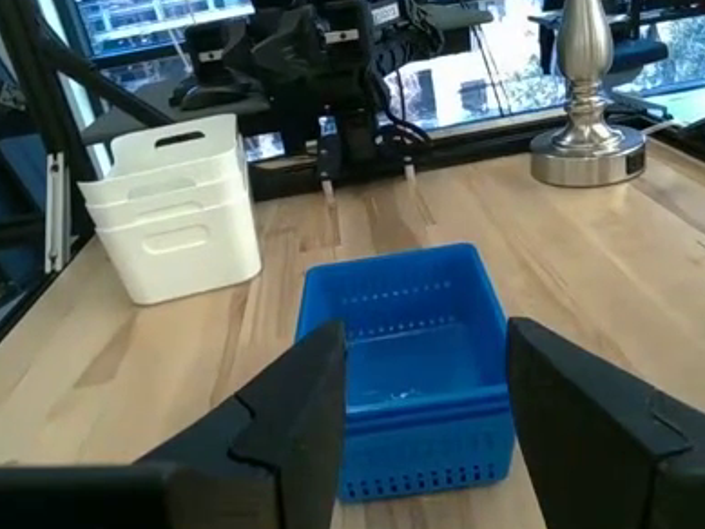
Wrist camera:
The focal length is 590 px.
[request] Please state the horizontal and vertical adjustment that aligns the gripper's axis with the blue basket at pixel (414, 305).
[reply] right 0.017 m / down 0.128 m
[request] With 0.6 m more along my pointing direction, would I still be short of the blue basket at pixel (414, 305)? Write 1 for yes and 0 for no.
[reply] 0
